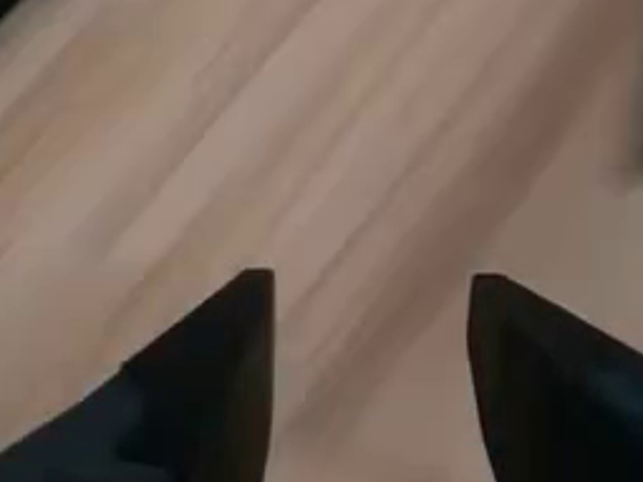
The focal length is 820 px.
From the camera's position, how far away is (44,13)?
1.375 feet

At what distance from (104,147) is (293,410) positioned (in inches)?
6.13

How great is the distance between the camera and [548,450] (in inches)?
3.27

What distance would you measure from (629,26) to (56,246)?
0.30m

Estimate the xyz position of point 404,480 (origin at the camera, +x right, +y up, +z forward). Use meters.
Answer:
(0.034, -0.099, 0.348)

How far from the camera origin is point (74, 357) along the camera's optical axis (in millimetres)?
366

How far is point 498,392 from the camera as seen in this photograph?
97 millimetres

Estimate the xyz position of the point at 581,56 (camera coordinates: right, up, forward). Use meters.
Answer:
(0.130, 0.092, 0.404)

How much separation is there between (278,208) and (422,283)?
0.07m

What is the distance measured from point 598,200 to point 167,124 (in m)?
0.21

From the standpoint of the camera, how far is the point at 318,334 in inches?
14.43

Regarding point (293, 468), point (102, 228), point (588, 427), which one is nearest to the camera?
point (588, 427)

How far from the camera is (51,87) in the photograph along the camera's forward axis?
1.333 ft

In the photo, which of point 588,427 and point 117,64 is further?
point 117,64

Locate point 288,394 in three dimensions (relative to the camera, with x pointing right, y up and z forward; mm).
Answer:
(-14, -66, 359)

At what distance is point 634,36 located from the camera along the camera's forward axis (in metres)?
0.41

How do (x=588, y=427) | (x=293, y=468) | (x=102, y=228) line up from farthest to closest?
(x=102, y=228) → (x=293, y=468) → (x=588, y=427)

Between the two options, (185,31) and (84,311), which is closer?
(84,311)

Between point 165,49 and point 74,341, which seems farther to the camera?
point 165,49

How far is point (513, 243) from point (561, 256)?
22 millimetres

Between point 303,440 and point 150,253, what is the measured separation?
110 mm

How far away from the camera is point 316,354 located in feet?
1.19

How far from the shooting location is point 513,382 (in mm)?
92
